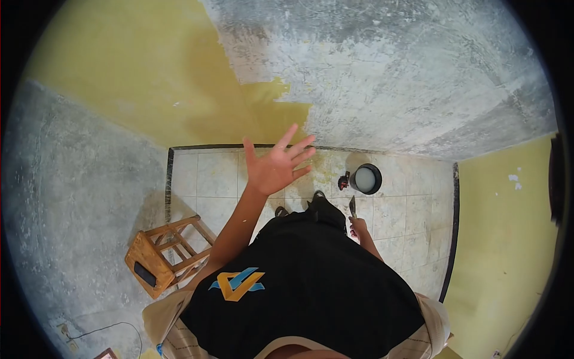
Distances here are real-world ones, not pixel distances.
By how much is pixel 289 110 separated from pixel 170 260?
5.427 feet

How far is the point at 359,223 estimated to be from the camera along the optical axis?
68.5 cm

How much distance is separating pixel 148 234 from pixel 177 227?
14.50 inches

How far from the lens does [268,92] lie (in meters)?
0.69

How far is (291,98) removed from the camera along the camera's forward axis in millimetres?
733

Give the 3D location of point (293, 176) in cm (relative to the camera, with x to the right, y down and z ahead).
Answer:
(2.3, -0.9, 42.3)

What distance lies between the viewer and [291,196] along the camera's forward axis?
58.18 inches

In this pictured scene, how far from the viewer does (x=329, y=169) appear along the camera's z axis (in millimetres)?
1509

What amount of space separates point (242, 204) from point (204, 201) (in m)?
1.24

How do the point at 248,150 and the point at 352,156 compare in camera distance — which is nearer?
the point at 248,150

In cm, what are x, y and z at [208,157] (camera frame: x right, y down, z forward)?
(-66.8, -20.5, 153.5)

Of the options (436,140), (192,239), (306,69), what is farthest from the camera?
(192,239)

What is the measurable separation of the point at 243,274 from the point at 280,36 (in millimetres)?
550

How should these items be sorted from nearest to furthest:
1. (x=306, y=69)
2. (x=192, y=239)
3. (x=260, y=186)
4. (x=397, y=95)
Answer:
1. (x=260, y=186)
2. (x=306, y=69)
3. (x=397, y=95)
4. (x=192, y=239)

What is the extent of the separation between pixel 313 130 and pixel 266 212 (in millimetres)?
751

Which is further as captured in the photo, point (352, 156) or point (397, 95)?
point (352, 156)

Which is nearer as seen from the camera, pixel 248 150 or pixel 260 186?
pixel 248 150

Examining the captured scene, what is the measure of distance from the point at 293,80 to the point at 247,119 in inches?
16.25

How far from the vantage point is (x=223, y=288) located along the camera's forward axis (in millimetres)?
211

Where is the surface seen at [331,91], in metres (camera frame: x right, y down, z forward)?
(0.193, -0.353, 0.654)

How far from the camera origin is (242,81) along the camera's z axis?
2.010 feet

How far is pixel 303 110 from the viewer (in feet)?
2.77

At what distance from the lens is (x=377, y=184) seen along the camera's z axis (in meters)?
1.30
